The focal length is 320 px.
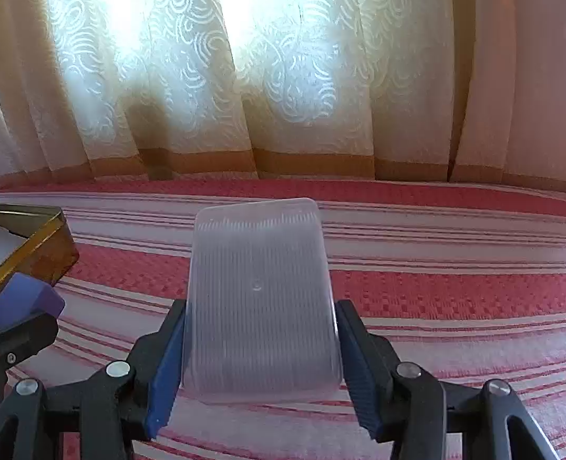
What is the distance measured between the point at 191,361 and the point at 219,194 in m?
0.30

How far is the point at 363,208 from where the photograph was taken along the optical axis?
33.4 centimetres

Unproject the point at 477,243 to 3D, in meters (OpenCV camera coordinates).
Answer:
(0.190, 0.014, 0.273)

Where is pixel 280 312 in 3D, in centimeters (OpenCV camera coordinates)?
(-0.1, 2.7, 10.5)

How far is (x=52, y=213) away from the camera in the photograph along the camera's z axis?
0.26 metres

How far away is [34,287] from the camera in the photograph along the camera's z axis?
0.434 feet

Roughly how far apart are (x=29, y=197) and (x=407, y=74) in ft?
1.91

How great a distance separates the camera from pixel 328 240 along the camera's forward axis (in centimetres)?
28.9

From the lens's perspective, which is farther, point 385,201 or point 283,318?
point 385,201

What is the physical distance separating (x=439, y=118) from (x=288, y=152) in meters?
0.19

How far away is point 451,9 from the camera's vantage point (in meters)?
0.26

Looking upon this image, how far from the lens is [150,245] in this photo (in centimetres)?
29.1

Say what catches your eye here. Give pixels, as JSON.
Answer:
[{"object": "clear ribbed plastic lid", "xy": [258, 302]}]

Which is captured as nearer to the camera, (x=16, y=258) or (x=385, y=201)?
(x=16, y=258)

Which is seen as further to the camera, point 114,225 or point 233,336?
point 114,225

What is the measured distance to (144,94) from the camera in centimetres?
37.9

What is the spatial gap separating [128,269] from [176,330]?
0.636ft

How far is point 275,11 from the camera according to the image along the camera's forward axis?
29.4cm
